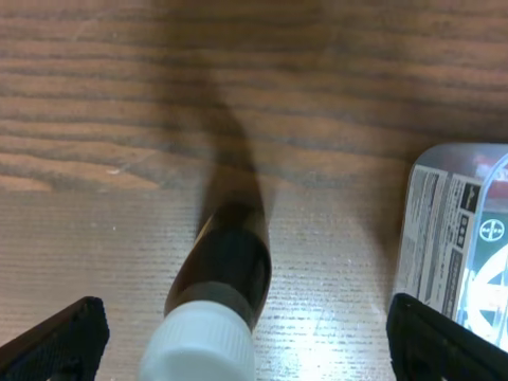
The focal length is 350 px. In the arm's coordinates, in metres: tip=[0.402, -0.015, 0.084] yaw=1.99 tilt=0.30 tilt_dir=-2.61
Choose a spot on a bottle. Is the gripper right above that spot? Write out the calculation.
Bottle: at (231, 259)
Where the gripper would land: (234, 312)
Error right in the picture ~ -0.002 m
Error up in the picture ~ 0.004 m
Picture right, in the arm's axes = (cos(yaw), sin(yaw)) = (cos(1.99), sin(1.99)) = (-0.407, 0.913)
Picture up, in the arm's axes = (-sin(yaw), cos(yaw)) = (-0.913, -0.407)
Move = error right * picture right + error up * picture up = -0.002 * (-0.407, 0.913) + 0.004 * (-0.913, -0.407) = (-0.003, -0.003) m
Target = tip + move = (0.402, -0.015) + (-0.003, -0.003) = (0.399, -0.018) m
Distance to move = sqrt((-0.003)**2 + (-0.003)**2) = 0.004 m
Lined up (within 0.02 m)? 0.004 < 0.02, so yes
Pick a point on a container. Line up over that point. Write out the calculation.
Container: at (448, 181)
Where the gripper would land: (234, 312)
Error right in the picture ~ 0.085 m
Error up in the picture ~ 0.031 m
Picture right, in the arm's axes = (cos(yaw), sin(yaw)) = (cos(1.99), sin(1.99)) = (-0.407, 0.913)
Picture up, in the arm's axes = (-sin(yaw), cos(yaw)) = (-0.913, -0.407)
Move = error right * picture right + error up * picture up = 0.085 * (-0.407, 0.913) + 0.031 * (-0.913, -0.407) = (-0.063, 0.065) m
Target = tip + move = (0.402, -0.015) + (-0.063, 0.065) = (0.339, 0.050) m
Distance to move = sqrt((-0.063)**2 + 0.065**2) = 0.091 m
Lined up already (within 0.02 m)? 0.091 >= 0.02, so no
